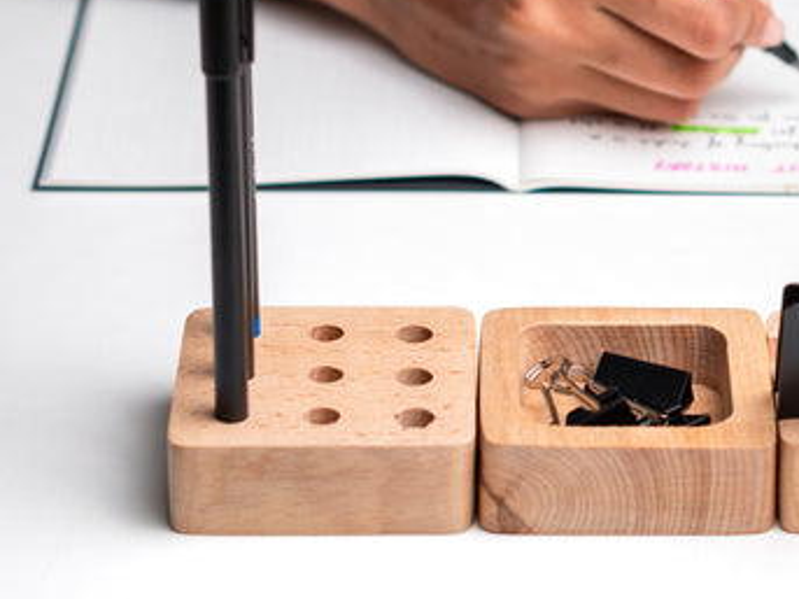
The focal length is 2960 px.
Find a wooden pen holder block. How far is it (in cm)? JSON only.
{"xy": [331, 427], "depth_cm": 73.3}
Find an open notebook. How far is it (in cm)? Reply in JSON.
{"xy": [453, 131], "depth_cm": 89.5}
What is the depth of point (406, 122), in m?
0.899
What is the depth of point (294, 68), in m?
0.922
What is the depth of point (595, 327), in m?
0.767
